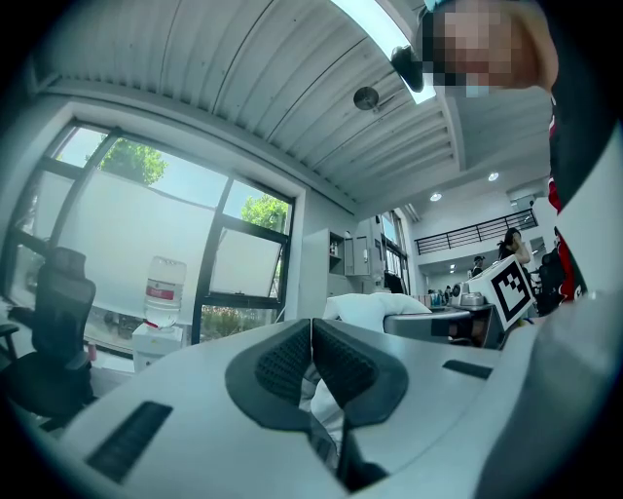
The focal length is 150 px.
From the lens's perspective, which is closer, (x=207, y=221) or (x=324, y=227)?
(x=207, y=221)

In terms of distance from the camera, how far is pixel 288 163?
1.923 m

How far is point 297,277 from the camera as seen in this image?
70.01 inches

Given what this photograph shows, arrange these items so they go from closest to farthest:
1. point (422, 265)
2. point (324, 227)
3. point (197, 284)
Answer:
1. point (197, 284)
2. point (324, 227)
3. point (422, 265)

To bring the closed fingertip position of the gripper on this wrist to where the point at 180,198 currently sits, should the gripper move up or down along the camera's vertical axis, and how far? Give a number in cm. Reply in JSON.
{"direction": "up", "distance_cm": 60.3}

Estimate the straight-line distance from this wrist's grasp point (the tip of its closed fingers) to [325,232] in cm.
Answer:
148.9

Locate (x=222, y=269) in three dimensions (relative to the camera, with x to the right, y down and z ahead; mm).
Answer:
(-1062, 273, 1581)

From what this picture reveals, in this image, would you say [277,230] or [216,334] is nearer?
[216,334]

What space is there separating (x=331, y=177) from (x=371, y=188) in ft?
2.690

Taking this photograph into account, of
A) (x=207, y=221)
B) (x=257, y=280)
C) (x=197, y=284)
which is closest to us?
(x=197, y=284)

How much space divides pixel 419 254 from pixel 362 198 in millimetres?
3861

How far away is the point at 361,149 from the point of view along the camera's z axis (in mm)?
1792

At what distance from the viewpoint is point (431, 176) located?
74.91 inches

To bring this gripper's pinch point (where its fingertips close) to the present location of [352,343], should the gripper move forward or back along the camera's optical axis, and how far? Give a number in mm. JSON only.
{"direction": "back", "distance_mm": 32}

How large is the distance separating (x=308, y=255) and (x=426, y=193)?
2.294m

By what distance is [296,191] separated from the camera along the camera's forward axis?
7.334 ft

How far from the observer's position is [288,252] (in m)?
2.080

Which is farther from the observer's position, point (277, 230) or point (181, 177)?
point (277, 230)

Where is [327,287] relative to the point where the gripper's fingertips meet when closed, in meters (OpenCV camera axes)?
(0.139, 0.332, 1.256)

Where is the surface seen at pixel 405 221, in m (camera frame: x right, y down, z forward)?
(3.562, -0.947, 5.052)

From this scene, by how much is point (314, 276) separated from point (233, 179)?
64.42 inches

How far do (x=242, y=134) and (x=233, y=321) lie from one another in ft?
7.544

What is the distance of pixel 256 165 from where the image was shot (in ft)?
5.632

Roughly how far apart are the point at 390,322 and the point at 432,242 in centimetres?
614.0

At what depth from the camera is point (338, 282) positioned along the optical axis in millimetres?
1482

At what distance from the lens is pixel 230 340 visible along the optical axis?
7.6 cm

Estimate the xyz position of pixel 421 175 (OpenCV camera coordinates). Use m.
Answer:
(1.860, -1.208, 2.045)
